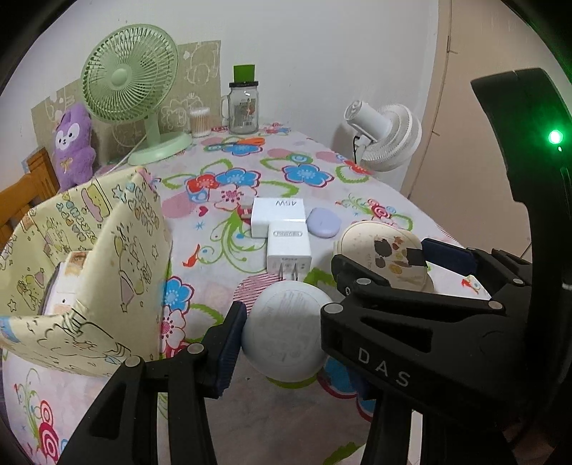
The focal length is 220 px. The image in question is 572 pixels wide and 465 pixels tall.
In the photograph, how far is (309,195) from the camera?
0.296 metres

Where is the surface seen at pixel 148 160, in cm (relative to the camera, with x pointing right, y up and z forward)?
(-30.7, 19.6, 38.1)

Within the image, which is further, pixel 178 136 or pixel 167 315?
pixel 178 136

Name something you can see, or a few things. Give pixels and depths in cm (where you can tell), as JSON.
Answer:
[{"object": "lilac case", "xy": [324, 222], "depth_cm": 24.4}, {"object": "patterned fabric box", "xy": [89, 250]}, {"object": "white round puck", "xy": [286, 333], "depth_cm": 9.8}, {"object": "counter", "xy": [250, 165], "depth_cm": 35.8}]

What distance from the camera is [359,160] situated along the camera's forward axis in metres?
0.729

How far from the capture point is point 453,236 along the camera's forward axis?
0.968m

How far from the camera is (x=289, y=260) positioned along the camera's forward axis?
0.628ft

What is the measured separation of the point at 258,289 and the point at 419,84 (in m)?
1.249

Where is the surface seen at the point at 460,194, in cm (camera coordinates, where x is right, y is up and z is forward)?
(88.3, 28.7, 84.2)

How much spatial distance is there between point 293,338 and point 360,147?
2.491ft

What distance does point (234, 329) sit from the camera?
93 mm

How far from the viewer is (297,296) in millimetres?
107

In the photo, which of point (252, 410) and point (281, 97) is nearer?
point (252, 410)

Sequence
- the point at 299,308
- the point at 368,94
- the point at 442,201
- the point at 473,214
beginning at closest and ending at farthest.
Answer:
the point at 299,308 < the point at 368,94 < the point at 473,214 < the point at 442,201

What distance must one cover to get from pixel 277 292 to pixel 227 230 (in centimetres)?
15.2

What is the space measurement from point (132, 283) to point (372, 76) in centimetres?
100.3

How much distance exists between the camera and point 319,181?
328 millimetres

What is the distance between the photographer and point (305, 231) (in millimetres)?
208
